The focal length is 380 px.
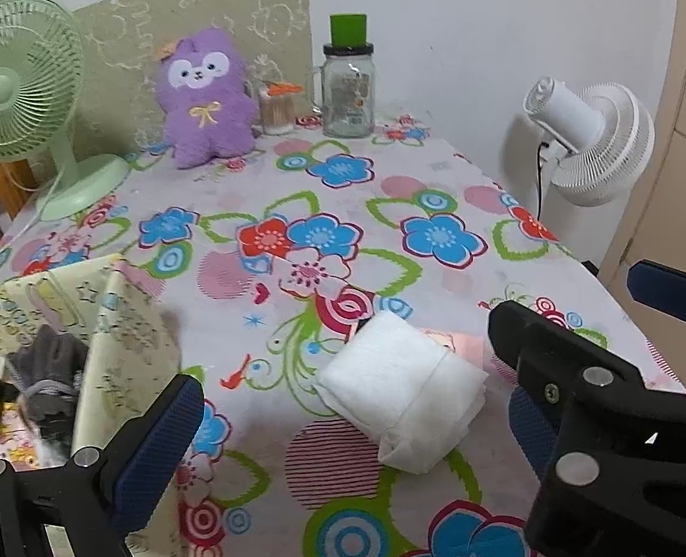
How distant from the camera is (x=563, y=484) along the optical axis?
43 millimetres

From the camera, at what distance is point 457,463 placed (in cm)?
19.3

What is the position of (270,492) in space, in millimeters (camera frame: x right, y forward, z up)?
(-42, 185, -121)

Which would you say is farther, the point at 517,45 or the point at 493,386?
the point at 517,45

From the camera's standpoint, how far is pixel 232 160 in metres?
0.49

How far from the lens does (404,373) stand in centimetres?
21.0

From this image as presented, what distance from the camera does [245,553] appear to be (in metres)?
0.16

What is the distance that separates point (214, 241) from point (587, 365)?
339 millimetres

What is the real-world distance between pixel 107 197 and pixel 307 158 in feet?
0.96

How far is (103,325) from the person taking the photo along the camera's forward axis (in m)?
0.15

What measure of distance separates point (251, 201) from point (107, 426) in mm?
323

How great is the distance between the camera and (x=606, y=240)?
1160mm

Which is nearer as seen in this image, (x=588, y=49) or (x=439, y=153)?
(x=439, y=153)

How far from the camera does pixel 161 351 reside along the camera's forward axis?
0.700 feet

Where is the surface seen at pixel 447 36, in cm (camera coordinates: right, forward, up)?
(19.5, 58.7, 46.0)

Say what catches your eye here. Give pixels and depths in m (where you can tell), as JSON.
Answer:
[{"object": "green lid", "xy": [348, 30], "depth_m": 0.434}, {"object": "purple plush toy", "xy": [205, 96], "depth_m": 0.452}, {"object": "small toothpick jar", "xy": [278, 105], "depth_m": 0.527}, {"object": "green desk fan", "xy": [15, 90]}, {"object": "flowered tablecloth", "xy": [339, 224], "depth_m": 0.368}, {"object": "white floor fan", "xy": [595, 139], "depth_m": 0.581}]

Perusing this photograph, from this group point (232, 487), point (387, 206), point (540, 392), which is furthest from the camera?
point (387, 206)

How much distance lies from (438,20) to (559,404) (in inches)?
28.32
